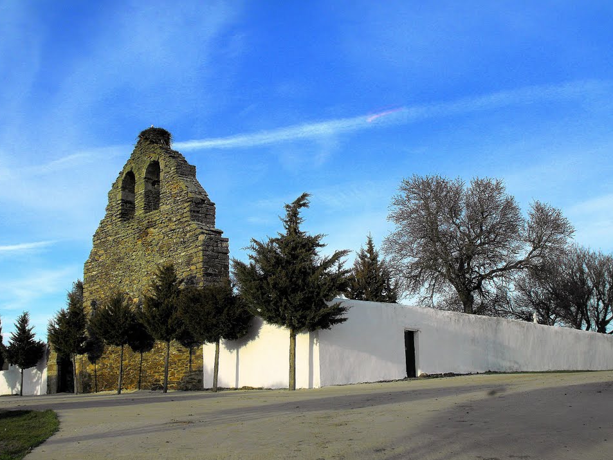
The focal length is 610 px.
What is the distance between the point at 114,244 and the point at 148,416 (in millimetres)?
15034

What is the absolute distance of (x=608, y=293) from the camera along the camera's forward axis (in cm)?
4012

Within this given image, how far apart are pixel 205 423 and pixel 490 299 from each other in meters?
24.1

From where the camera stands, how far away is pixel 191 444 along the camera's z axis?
6405 mm

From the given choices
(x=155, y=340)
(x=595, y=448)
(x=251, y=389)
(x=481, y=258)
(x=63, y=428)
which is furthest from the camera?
(x=481, y=258)

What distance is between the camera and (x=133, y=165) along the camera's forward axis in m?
23.3

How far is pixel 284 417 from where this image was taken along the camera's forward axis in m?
8.35

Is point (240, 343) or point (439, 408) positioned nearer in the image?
point (439, 408)

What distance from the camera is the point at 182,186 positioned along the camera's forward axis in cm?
2013

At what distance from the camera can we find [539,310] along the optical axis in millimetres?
40384

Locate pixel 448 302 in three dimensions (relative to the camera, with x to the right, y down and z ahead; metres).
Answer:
(7.12, 3.66, 30.98)

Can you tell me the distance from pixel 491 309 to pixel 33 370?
22.1 metres

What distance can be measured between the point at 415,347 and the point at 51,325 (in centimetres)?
1392

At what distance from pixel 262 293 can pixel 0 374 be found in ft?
73.7

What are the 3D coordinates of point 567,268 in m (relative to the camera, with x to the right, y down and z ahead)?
(16.83, 2.49, 39.82)

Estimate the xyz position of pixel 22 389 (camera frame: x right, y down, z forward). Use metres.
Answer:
(-13.51, 7.60, 29.07)

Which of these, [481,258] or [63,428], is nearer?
[63,428]

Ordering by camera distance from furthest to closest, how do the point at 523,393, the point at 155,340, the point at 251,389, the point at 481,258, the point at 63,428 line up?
the point at 481,258
the point at 155,340
the point at 251,389
the point at 523,393
the point at 63,428

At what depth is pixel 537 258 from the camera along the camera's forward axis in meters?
29.7

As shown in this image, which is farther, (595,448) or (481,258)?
(481,258)

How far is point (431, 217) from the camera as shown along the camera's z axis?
2967cm

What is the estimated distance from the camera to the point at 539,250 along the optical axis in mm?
29772

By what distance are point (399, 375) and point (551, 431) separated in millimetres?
11621
